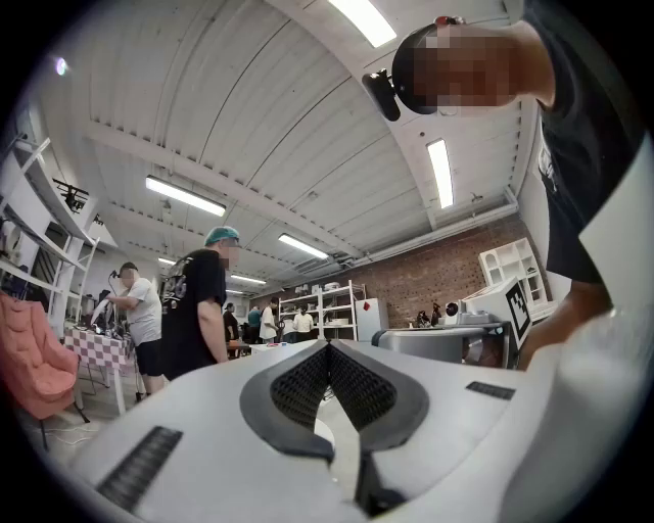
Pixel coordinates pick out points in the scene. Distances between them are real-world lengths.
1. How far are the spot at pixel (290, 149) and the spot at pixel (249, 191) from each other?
0.94 m.
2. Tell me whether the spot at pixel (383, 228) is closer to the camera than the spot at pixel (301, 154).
No.
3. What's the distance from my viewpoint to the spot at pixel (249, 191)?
2.12 m.
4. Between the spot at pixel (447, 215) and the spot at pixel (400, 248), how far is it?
1.30 m.
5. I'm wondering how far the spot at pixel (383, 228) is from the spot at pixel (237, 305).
6.12 m.
